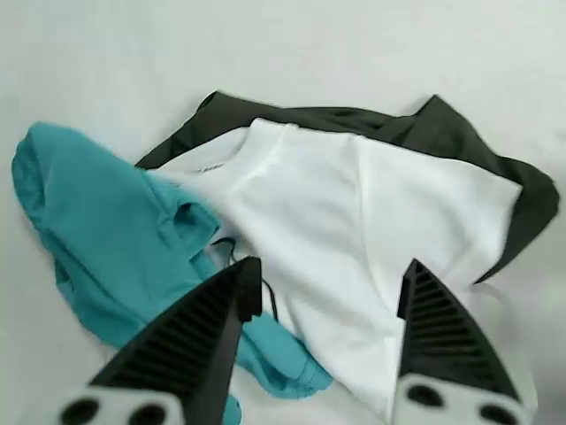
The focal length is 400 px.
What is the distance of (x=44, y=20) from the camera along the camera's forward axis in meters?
0.333

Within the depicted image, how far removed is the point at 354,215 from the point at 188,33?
0.194 metres

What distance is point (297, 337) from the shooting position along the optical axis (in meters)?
0.302

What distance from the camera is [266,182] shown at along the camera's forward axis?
11.87 inches

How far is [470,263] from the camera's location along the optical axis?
0.289 metres

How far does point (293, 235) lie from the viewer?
301 mm

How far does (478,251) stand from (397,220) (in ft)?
0.197

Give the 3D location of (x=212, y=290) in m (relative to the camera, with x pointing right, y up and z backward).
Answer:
(-0.019, -0.021, -0.111)

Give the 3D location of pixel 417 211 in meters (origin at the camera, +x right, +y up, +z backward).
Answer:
(0.099, 0.002, -0.295)

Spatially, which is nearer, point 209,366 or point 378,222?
point 209,366

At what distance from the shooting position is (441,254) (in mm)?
292

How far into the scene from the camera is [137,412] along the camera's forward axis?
7.1 cm

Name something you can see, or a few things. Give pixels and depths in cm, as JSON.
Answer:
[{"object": "teal shirt", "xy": [98, 222], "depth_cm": 27.4}, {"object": "white shirt", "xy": [371, 222], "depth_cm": 29.8}]

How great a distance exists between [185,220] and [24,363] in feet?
0.614

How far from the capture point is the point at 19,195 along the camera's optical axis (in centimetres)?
30.0

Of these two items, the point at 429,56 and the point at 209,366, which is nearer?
the point at 209,366

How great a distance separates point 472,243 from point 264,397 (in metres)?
0.192
